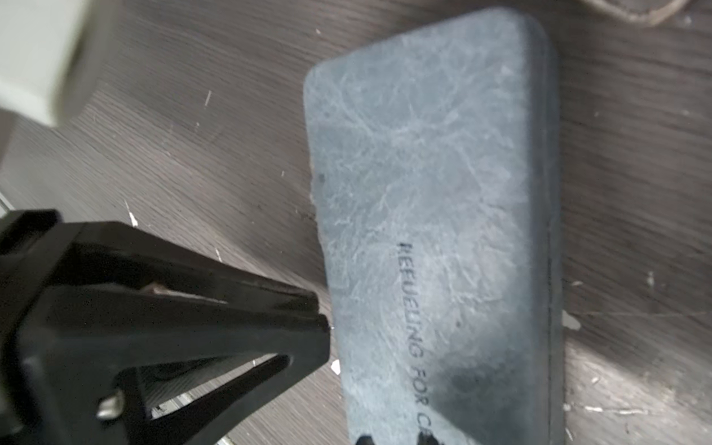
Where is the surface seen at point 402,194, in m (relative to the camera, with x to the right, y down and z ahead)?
(0.012, -0.006, 0.094)

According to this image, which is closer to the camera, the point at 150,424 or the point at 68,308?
the point at 68,308

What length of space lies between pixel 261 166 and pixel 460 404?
0.137m

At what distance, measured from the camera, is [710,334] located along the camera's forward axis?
8.5cm

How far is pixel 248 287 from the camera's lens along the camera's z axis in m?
0.142

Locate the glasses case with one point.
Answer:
(440, 224)

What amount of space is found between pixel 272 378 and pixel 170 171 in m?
0.163

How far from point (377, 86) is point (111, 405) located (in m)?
0.100

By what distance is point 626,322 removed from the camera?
9.8 cm

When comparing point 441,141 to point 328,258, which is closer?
point 441,141

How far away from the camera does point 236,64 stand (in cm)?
18.6

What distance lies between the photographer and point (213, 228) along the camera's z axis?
23.1 cm

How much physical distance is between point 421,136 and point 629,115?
0.179ft

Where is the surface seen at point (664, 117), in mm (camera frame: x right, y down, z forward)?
(76, -24, 84)

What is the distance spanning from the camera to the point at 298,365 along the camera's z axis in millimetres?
133

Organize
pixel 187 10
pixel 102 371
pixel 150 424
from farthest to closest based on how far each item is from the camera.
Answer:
pixel 187 10 > pixel 150 424 > pixel 102 371

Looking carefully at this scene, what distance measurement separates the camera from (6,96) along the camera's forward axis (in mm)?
86

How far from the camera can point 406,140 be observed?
91mm
